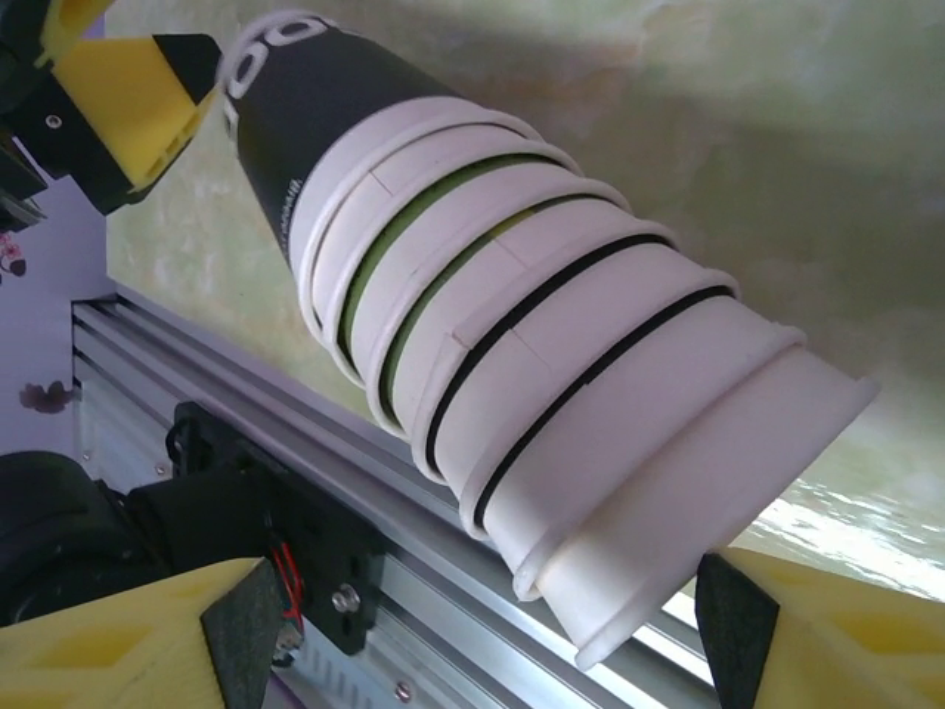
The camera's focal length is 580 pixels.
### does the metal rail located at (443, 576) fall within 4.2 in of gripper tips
no

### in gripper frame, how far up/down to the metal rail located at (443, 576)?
down: 4.8 in

